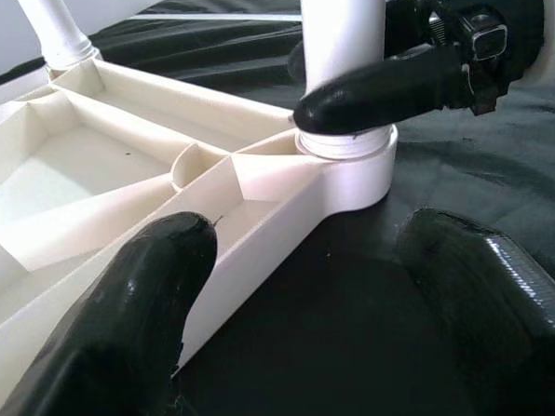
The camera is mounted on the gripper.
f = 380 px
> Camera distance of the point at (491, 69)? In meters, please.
0.154 m
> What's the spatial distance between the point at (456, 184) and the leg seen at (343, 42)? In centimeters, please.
10.9 cm
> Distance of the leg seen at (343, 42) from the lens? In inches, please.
6.6 in
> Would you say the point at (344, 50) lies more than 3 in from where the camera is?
yes
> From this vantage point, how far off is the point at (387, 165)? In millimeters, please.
200 mm
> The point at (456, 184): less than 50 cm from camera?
yes
